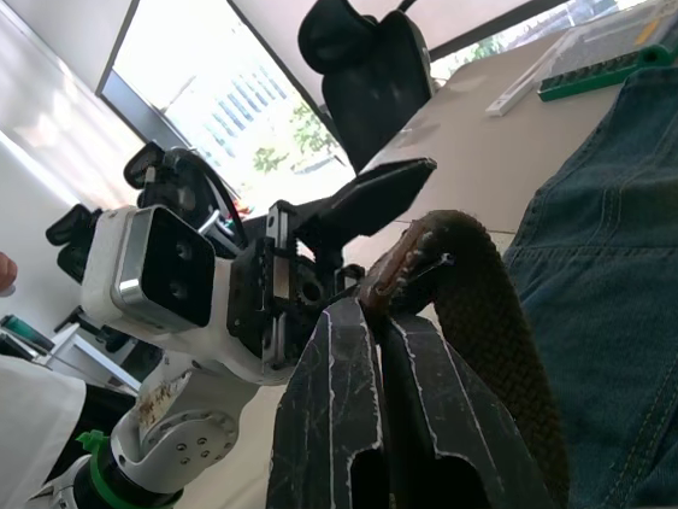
<question>closer one? the belt at (484,304) / the spot at pixel (137,271)
Reply in plain English.</question>
<answer>Pretty sure it's the belt at (484,304).</answer>
<question>What's the distance between the spot at pixel (373,91) and the belt at (484,304)? Reply in plain English.</question>
<answer>Best guess: 110.2 centimeters.</answer>
<question>camera to the spot at pixel (430,227) distance pls
Reply in plain English.</question>
<answer>About 10.8 centimeters from the camera.</answer>
<question>Find the depth of the spot at pixel (347,343). Reply in plain English.</question>
<answer>Depth: 7.4 centimeters.</answer>
